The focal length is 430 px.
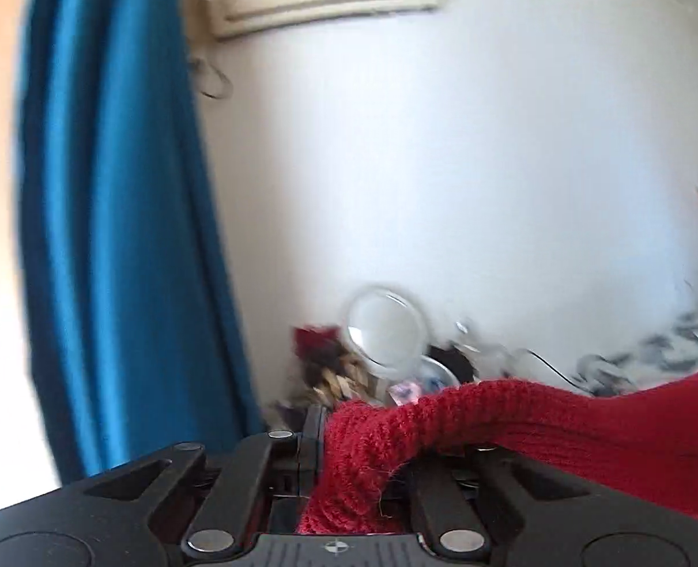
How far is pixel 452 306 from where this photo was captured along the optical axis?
43.80 inches

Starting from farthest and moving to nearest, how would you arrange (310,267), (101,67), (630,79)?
(630,79) → (310,267) → (101,67)

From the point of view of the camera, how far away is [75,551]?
0.04 meters

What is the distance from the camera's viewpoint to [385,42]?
1164 mm

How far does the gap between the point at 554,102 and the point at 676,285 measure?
0.82 metres

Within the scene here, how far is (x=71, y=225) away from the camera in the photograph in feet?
1.09

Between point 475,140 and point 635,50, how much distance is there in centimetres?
114.2

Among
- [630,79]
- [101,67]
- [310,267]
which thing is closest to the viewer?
[101,67]

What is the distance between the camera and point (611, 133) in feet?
4.20

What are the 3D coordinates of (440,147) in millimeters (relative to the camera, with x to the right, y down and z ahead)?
(260, -388, 1154)

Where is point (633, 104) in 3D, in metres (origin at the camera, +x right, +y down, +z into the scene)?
(1.151, -0.743, 1.326)

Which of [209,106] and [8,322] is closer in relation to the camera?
[8,322]

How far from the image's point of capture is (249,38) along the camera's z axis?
3.621ft

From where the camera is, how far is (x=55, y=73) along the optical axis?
0.33 metres

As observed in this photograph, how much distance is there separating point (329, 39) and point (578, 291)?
1.08 metres

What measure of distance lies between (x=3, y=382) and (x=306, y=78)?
3.468 feet

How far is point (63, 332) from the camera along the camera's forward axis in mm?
321

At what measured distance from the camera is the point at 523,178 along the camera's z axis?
119.2 cm

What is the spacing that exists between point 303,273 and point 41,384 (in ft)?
2.55

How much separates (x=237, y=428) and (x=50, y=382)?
0.738 ft

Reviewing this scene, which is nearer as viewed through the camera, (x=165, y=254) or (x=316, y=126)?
(x=165, y=254)

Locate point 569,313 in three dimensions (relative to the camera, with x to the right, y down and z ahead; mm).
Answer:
(676, 85, 1180)

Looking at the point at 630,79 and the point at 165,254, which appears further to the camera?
the point at 630,79
